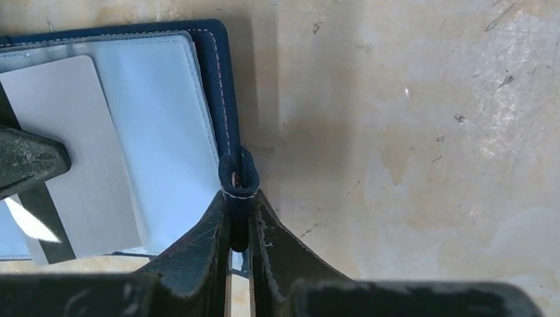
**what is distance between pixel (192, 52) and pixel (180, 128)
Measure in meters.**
I get 0.029 m.

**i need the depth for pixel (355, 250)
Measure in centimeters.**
I'd say 15.9 cm.

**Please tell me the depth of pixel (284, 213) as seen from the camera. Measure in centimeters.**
It's 16.0 cm away.

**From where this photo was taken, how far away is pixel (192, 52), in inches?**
Pixel (192, 52) sits about 5.4 in away.

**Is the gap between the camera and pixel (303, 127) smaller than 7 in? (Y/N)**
Y

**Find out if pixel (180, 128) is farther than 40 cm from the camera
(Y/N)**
N

